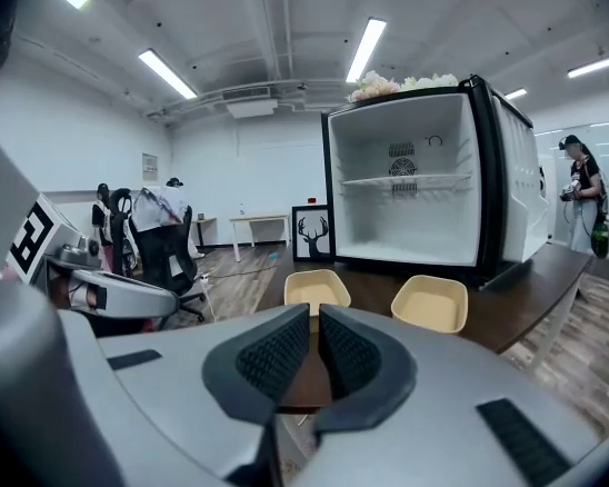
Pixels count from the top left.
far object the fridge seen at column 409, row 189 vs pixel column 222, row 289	pixel column 222, row 289
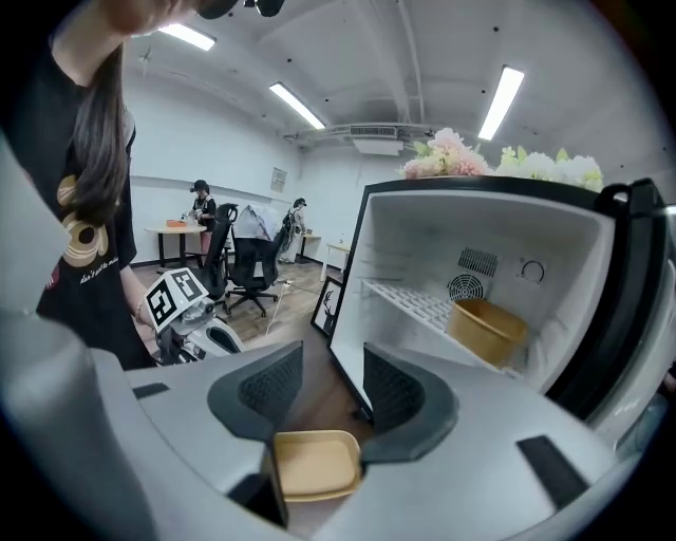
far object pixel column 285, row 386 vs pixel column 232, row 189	pixel column 232, row 189
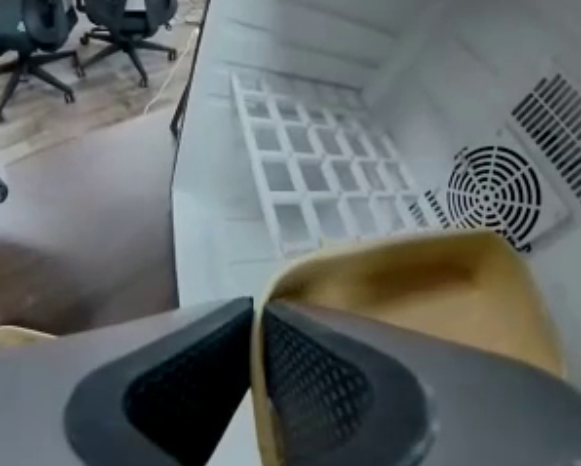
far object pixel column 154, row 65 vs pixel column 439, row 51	pixel column 154, row 65
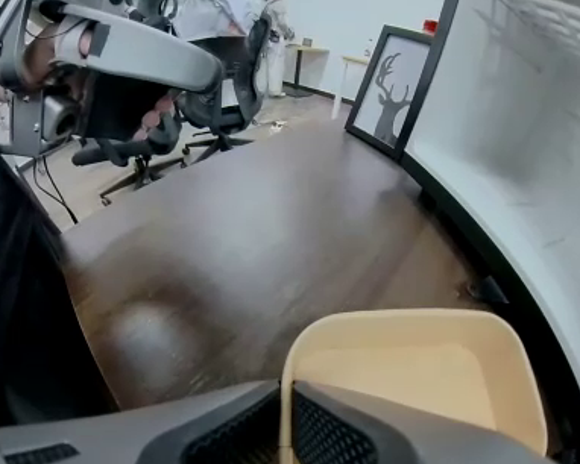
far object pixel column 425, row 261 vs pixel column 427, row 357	pixel column 425, row 261
